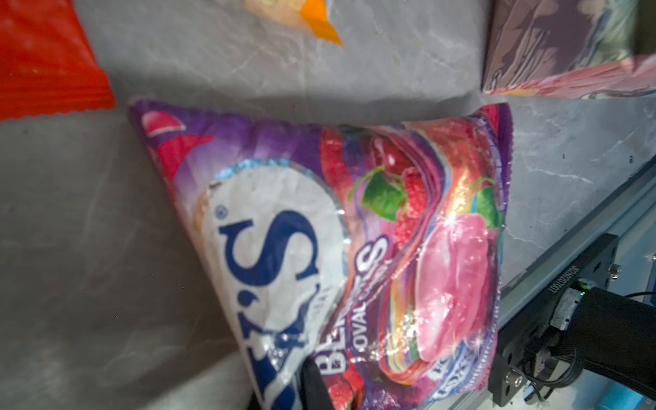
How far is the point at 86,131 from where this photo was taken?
66 mm

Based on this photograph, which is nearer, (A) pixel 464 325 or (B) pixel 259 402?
(B) pixel 259 402

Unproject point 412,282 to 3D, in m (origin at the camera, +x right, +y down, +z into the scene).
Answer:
(0.027, 0.024, 0.097)

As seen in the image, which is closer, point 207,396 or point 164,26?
point 164,26

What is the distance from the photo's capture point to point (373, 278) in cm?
8.7

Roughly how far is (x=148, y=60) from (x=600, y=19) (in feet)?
0.479

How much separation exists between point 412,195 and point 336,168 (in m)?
0.026

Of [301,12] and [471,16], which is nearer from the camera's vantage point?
[301,12]

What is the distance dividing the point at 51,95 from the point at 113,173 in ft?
0.070

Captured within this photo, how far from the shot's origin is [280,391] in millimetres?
67

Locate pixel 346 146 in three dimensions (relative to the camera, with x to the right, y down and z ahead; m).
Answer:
(0.004, -0.015, 0.082)

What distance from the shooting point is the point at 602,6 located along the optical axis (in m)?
0.110

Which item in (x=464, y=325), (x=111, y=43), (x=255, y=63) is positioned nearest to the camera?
(x=111, y=43)

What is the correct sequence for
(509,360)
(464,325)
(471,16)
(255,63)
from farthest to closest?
(509,360)
(471,16)
(464,325)
(255,63)

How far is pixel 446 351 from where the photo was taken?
0.363ft

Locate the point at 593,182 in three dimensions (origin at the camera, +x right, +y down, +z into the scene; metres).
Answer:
(0.225, -0.017, 0.278)

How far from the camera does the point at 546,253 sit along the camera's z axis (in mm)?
260

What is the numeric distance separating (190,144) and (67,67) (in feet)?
0.094

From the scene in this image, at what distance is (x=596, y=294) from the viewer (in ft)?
0.867

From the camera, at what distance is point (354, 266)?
7.9 centimetres

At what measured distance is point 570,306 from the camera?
26.4 centimetres

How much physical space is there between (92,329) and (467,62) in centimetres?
18.2

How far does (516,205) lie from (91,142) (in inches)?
9.18
